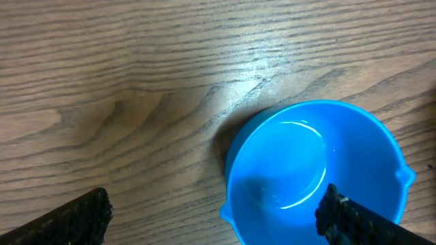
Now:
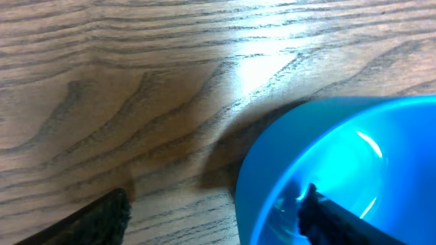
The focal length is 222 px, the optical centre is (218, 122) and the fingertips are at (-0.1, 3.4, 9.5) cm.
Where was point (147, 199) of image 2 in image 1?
[164, 179]
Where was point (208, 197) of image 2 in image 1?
[206, 178]
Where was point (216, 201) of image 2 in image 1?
[212, 180]
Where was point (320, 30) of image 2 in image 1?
[276, 64]
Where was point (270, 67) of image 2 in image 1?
[245, 88]
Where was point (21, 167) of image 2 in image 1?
[82, 157]
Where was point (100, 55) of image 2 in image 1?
[135, 84]
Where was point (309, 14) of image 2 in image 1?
[268, 54]
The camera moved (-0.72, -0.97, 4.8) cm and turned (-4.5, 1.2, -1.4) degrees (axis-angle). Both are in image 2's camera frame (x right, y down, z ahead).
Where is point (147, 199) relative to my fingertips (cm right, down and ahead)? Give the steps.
In image 1: (164, 179)
Lens distortion: small
With the camera's turn undone = (164, 179) rotated by (4.5, -1.2, 1.4) degrees = (159, 160)
Disparity in y = 160 - 199 = -39 px
Pixels from centre = 160 - 122 = 38 px
Depth = (focal length * move down - pixels from centre * move ahead) / disparity = (222 * (-0.97) - 38 * 4.8) / (-39) = (-215.34 - 182.4) / (-39) = -397.74 / (-39) = 10.2 cm
Right of the camera = (x - centre x) * depth / focal length = (147 - 218) * 10.2 / 222 = -3.3 cm
Down from the camera = (y - centre y) * depth / focal length = (199 - 122) * 10.2 / 222 = 3.5 cm
Offset = (right, down, depth) - fingertips = (-3.3, 3.5, 10.2) - (-0.1, 3.4, 9.5) = (-3.2, 0.1, 0.7) cm
Would closing now pinch that exact spot? maybe
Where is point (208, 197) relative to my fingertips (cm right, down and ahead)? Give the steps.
In image 1: (206, 178)
Lens distortion: small
With the camera's turn undone = (206, 178) rotated by (4.5, -1.2, 1.4) degrees = (200, 159)
Disparity in y = 159 - 197 = -38 px
Pixels from centre = 159 - 122 = 37 px
Depth = (focal length * move down - pixels from centre * move ahead) / disparity = (222 * (-0.97) - 37 * 4.8) / (-38) = (-215.34 - 177.6) / (-38) = -392.94 / (-38) = 10.3 cm
Right of the camera = (x - centre x) * depth / focal length = (208 - 218) * 10.3 / 222 = -0.5 cm
Down from the camera = (y - centre y) * depth / focal length = (197 - 122) * 10.3 / 222 = 3.5 cm
Offset = (right, down, depth) - fingertips = (-0.5, 3.5, 10.3) - (-0.1, 3.4, 9.5) = (-0.4, 0.1, 0.8) cm
Would closing now pinch that exact spot? maybe
